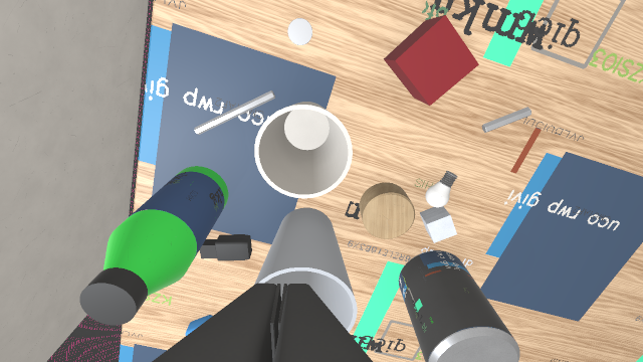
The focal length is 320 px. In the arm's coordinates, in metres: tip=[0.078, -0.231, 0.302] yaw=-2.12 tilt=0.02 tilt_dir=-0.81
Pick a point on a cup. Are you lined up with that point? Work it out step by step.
Cup: at (303, 151)
Spot straight below the gripper: (305, 136)
Offset right in the picture ~ 0.000 m
Offset up in the picture ~ -0.013 m
Picture right, in the arm's axes = (cos(yaw), sin(yaw)) = (cos(-2.12), sin(-2.12)) = (-0.522, -0.853)
Picture up, in the arm's axes = (-sin(yaw), cos(yaw)) = (0.853, -0.522)
Move = offset right * picture right + offset up * picture up = 0.000 * (-0.522, -0.853) + (-0.013) * (0.853, -0.522) = (-0.011, 0.007) m
Target = tip + move = (0.078, -0.231) + (-0.011, 0.007) = (0.067, -0.224) m
Length of the move = sqrt((-0.011)**2 + 0.007**2) = 0.013 m
Lined up (within 0.02 m)? 0.013 < 0.02, so yes
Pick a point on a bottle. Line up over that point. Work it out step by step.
Bottle: at (155, 244)
Spot straight below the gripper: (305, 136)
Offset right in the picture ~ -0.090 m
Offset up in the picture ~ -0.042 m
Picture right, in the arm's axes = (cos(yaw), sin(yaw)) = (cos(-2.12), sin(-2.12)) = (-0.522, -0.853)
Picture up, in the arm's axes = (-sin(yaw), cos(yaw)) = (0.853, -0.522)
Move = offset right * picture right + offset up * picture up = -0.090 * (-0.522, -0.853) + (-0.042) * (0.853, -0.522) = (0.011, 0.099) m
Target = tip + move = (0.078, -0.231) + (0.011, 0.099) = (0.089, -0.132) m
Length of the move = sqrt(0.011**2 + 0.099**2) = 0.100 m
Lined up before moving (within 0.02 m)? 0.100 >= 0.02, so no
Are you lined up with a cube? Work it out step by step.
Cube: at (431, 59)
Spot straight below the gripper: (305, 136)
Offset right in the picture ~ 0.093 m
Offset up in the picture ~ 0.069 m
Picture right, in the arm's axes = (cos(yaw), sin(yaw)) = (cos(-2.12), sin(-2.12)) = (-0.522, -0.853)
Picture up, in the arm's axes = (-sin(yaw), cos(yaw)) = (0.853, -0.522)
Move = offset right * picture right + offset up * picture up = 0.093 * (-0.522, -0.853) + 0.069 * (0.853, -0.522) = (0.010, -0.115) m
Target = tip + move = (0.078, -0.231) + (0.010, -0.115) = (0.088, -0.346) m
Length of the move = sqrt(0.010**2 + (-0.115)**2) = 0.115 m
Lined up (within 0.02 m)? 0.115 >= 0.02, so no
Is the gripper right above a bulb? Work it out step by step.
Bulb: at (440, 190)
Spot straight below the gripper: (305, 136)
Offset right in the picture ~ 0.128 m
Offset up in the picture ~ -0.046 m
Picture right, in the arm's axes = (cos(yaw), sin(yaw)) = (cos(-2.12), sin(-2.12)) = (-0.522, -0.853)
Picture up, in the arm's axes = (-sin(yaw), cos(yaw)) = (0.853, -0.522)
Move = offset right * picture right + offset up * picture up = 0.128 * (-0.522, -0.853) + (-0.046) * (0.853, -0.522) = (-0.106, -0.085) m
Target = tip + move = (0.078, -0.231) + (-0.106, -0.085) = (-0.028, -0.316) m
Length of the move = sqrt((-0.106)**2 + (-0.085)**2) = 0.136 m
Lined up (within 0.02 m)? 0.136 >= 0.02, so no
